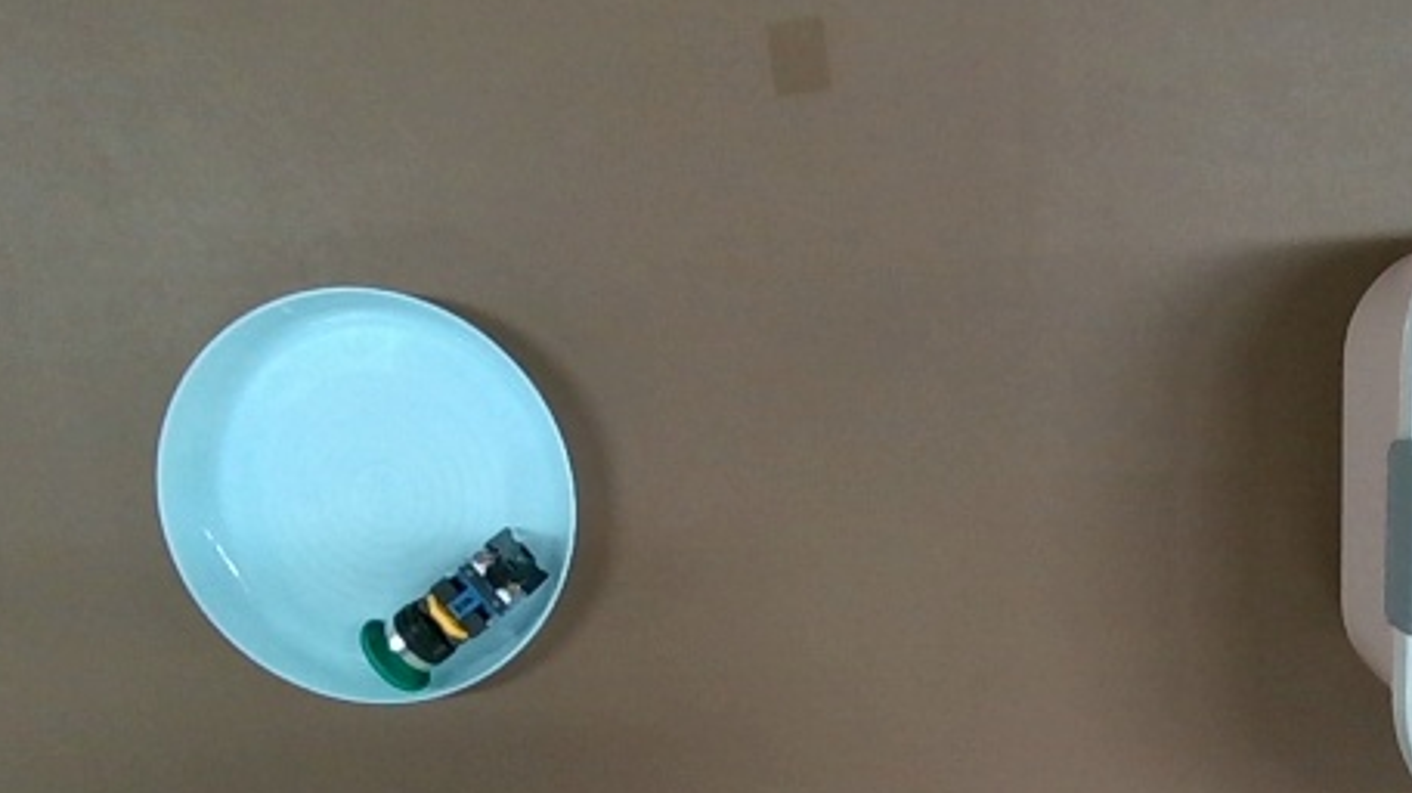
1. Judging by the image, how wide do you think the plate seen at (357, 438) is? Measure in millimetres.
183 millimetres
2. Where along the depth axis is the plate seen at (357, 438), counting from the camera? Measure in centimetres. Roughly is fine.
54 centimetres
